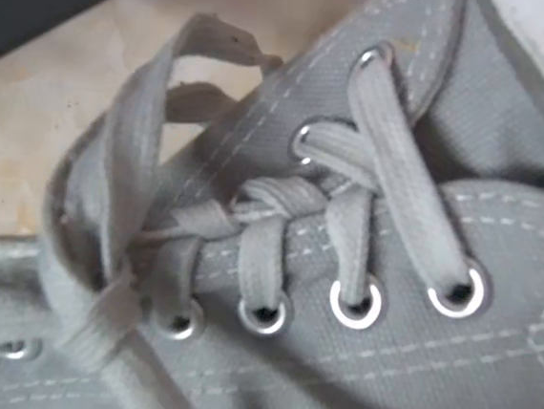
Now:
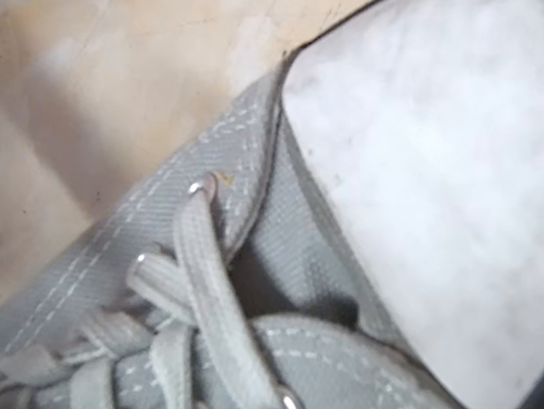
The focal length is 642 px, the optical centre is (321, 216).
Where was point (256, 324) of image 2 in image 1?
[445, 188]
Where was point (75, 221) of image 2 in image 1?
[176, 145]
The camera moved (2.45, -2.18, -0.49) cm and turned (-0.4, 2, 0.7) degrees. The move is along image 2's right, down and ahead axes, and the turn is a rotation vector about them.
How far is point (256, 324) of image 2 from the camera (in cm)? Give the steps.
In image 1: (445, 188)
Lens distortion: small, but non-square pixels can throw off triangulation
Depth ≈ 10.4 cm
